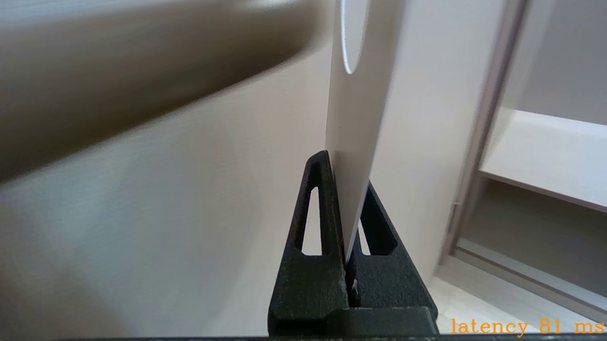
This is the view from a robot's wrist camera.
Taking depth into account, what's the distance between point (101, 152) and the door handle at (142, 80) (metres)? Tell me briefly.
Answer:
Estimated: 0.034 metres.
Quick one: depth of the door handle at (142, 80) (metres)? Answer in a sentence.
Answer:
It's about 0.127 metres away.
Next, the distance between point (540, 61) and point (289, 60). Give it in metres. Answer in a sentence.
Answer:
My estimate is 1.242 metres.
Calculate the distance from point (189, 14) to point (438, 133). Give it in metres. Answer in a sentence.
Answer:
I'd say 0.512 metres.
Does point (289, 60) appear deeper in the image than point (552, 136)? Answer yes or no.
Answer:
no
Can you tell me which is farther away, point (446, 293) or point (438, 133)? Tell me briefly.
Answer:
Farther: point (446, 293)
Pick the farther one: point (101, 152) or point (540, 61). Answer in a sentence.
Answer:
Point (540, 61) lies farther out.
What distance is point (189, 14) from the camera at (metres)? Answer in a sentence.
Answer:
The depth is 0.134 metres.
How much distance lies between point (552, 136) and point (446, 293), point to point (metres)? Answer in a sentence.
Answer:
The distance is about 0.632 metres.
